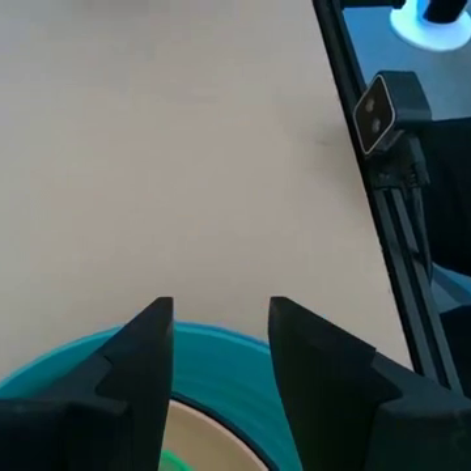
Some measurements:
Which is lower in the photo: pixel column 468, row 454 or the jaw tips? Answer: pixel column 468, row 454
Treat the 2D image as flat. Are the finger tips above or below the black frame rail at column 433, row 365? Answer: above
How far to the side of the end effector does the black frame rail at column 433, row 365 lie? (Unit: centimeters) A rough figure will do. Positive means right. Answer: +15
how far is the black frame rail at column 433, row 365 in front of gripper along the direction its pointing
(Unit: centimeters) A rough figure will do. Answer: 12
